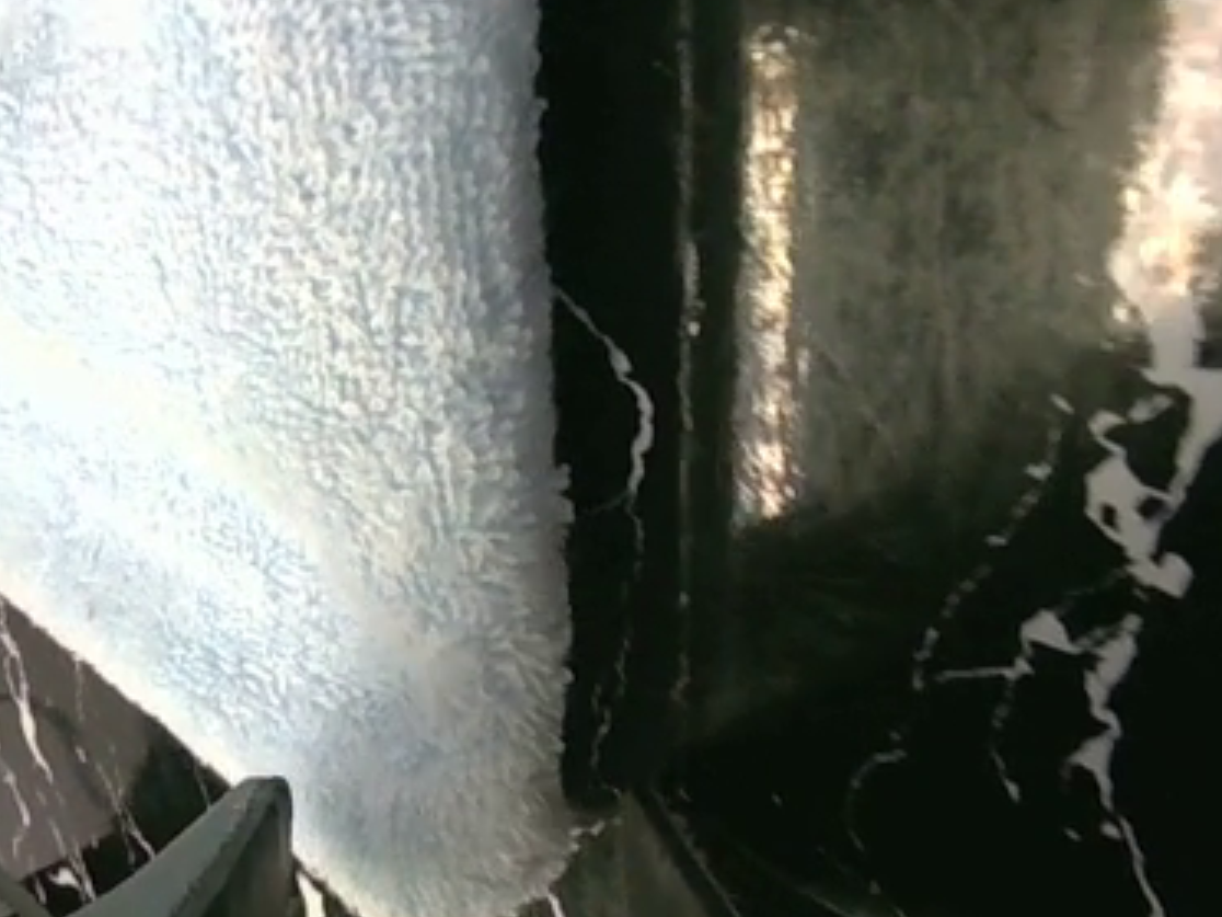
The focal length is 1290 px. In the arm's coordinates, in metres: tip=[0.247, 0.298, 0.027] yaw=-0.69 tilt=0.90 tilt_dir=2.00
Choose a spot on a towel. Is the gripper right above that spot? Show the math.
Towel: pixel (103, 169)
Spot straight below the gripper: (460, 810)
Gap right in the picture ≈ -0.053 m
Gap up in the picture ≈ 0.065 m
Picture right, in the arm's axes = (cos(yaw), sin(yaw)) = (cos(-0.69), sin(-0.69)) = (0.771, -0.637)
Picture up, in the arm's axes = (-sin(yaw), cos(yaw)) = (0.637, 0.771)
Move = gap right × picture right + gap up × picture up = -0.053 × (0.771, -0.637) + 0.065 × (0.637, 0.771) = (0.001, 0.084) m
Goal = tip + move = (0.247, 0.298) + (0.001, 0.084) = (0.248, 0.382) m
Distance to move = √(0.001² + 0.084²) = 0.084 m
Lined up (within 0.02 m)? 0.084 ≥ 0.02, so no
